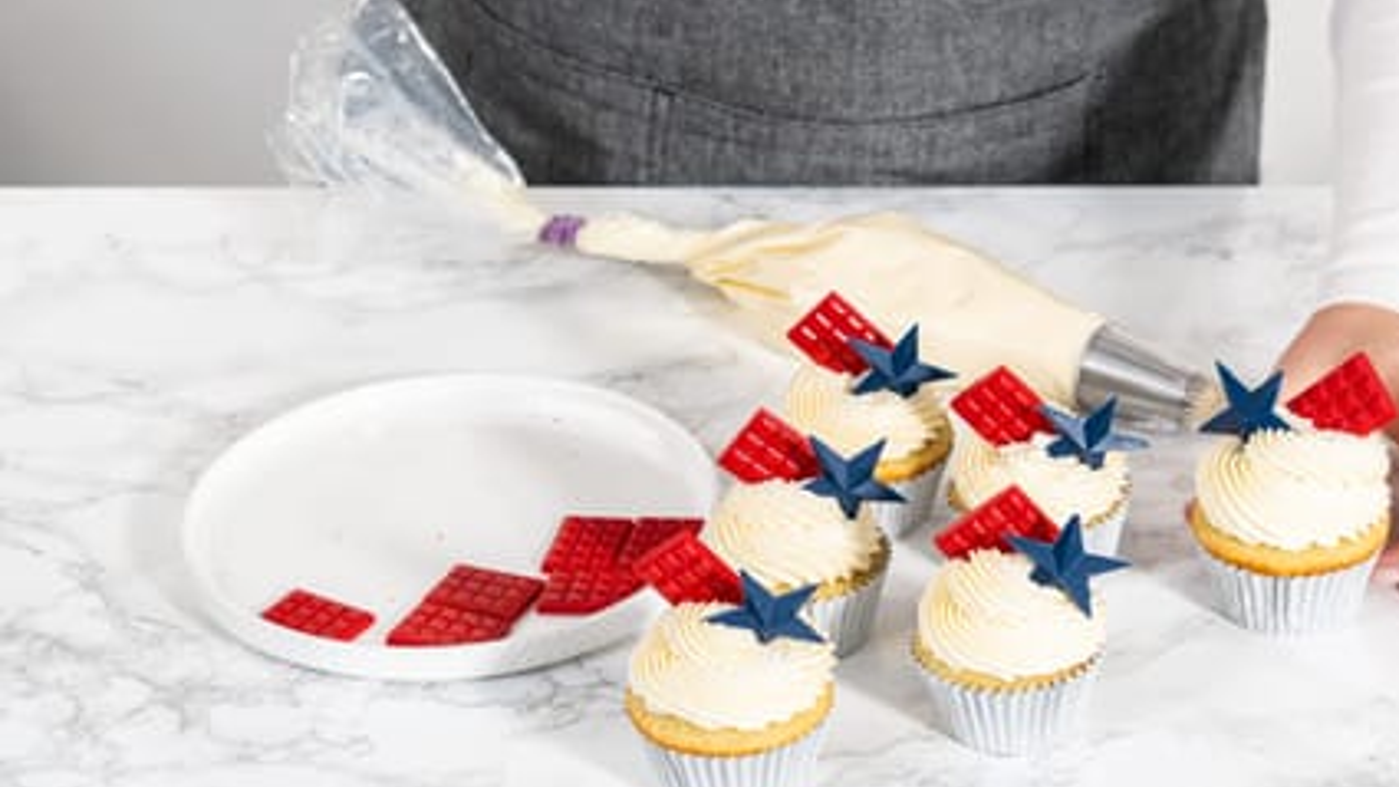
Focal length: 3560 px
The estimate for the length of the white round plate near (x=432, y=508) is 0.20 metres.
Size-wise, of the swirl of buttercream frosting near (x=725, y=670) and the blue chocolate star near (x=1068, y=564), the bigger one is the swirl of buttercream frosting.
The cupcake near (x=1295, y=498) measures 0.07 metres across.
The estimated depth of the swirl of buttercream frosting near (x=725, y=670) from the camera is 1.16 metres.
From the blue chocolate star near (x=1068, y=564) to the piping bag near (x=745, y=261) it is 0.30 metres.
Between the piping bag near (x=745, y=261) and the blue chocolate star near (x=1068, y=564), the one that comes first in depth is the blue chocolate star.
